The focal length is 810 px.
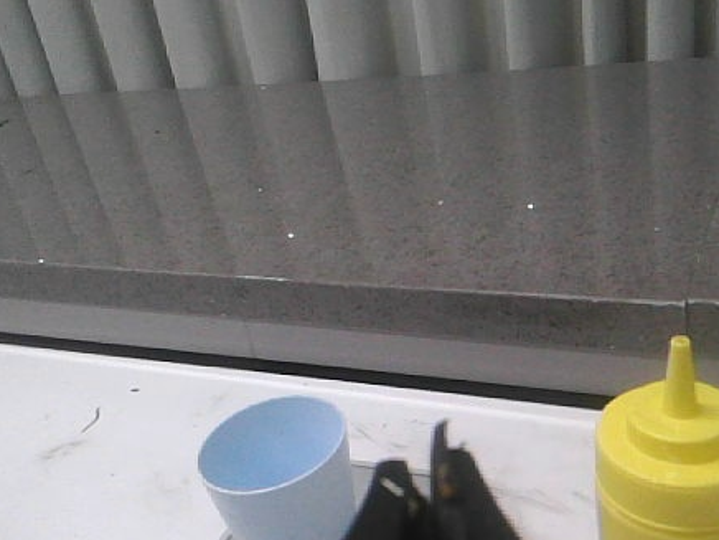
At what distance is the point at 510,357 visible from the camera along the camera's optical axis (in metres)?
0.59

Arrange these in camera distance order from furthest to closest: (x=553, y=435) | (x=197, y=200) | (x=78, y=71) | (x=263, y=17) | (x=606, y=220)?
(x=78, y=71) > (x=263, y=17) > (x=197, y=200) > (x=606, y=220) > (x=553, y=435)

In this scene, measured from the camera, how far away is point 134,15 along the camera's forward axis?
144.4 cm

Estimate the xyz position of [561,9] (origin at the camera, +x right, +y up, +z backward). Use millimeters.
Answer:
(282, 363, -1134)

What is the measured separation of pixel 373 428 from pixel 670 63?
69.5 centimetres

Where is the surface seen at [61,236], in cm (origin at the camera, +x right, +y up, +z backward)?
(-29.4, 3.2, -83.4)

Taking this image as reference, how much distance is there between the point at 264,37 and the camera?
4.411 feet

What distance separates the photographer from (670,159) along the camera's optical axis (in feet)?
2.40

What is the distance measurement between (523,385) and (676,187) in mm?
221

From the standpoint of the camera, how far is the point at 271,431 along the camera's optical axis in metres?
0.43

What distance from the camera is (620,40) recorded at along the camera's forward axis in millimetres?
1107

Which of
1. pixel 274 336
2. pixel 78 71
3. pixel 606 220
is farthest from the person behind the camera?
pixel 78 71

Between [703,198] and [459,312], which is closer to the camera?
[459,312]

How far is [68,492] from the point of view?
610 mm

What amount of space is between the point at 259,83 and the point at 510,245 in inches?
33.50

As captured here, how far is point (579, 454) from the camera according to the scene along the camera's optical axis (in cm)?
53.6

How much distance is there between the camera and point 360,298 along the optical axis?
620mm

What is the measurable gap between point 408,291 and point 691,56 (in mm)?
688

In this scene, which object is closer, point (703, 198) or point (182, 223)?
point (703, 198)

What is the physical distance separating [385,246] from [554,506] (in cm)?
25.9

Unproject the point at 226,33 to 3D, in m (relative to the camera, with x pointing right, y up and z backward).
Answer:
(-0.221, 0.396, -1.403)

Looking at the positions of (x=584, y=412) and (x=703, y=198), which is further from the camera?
(x=703, y=198)

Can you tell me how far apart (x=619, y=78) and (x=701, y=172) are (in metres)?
0.37
